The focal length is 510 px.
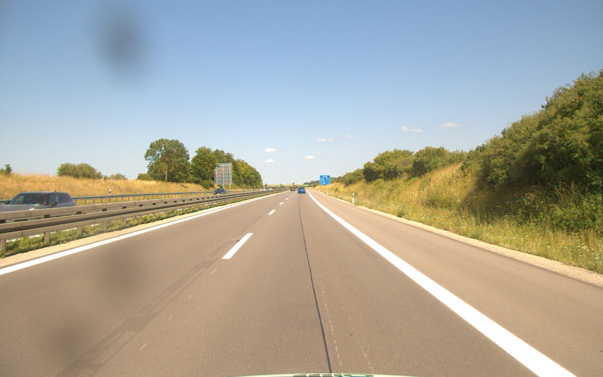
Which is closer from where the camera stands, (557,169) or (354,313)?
(354,313)

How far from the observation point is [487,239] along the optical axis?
52.6 ft

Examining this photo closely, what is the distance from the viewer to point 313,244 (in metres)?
13.7

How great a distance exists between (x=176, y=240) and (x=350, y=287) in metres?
7.94

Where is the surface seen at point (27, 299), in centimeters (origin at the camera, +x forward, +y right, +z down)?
(681, -375, 147)

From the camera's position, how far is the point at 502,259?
11.2 metres

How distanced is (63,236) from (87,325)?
9.83m

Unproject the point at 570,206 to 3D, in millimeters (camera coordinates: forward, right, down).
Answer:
(16198, 8423, 638)

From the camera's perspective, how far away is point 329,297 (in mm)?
7167

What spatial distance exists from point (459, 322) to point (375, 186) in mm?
55009

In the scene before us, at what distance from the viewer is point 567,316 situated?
6.25 meters

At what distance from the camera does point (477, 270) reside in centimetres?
970

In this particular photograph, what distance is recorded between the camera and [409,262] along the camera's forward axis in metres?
10.7

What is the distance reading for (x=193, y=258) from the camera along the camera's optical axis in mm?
10938

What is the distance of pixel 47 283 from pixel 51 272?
1067 mm

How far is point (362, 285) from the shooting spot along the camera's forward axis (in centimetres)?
807

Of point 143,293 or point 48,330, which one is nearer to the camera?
point 48,330

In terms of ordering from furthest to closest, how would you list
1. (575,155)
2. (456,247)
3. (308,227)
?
(308,227)
(575,155)
(456,247)

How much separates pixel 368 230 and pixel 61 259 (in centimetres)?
1101

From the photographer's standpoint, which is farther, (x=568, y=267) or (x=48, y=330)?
(x=568, y=267)

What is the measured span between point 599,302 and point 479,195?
16.9 meters

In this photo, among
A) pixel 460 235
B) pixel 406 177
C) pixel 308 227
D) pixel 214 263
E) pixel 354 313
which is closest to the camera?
pixel 354 313

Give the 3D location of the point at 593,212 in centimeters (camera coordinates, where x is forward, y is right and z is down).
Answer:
(1448, 820, 74)
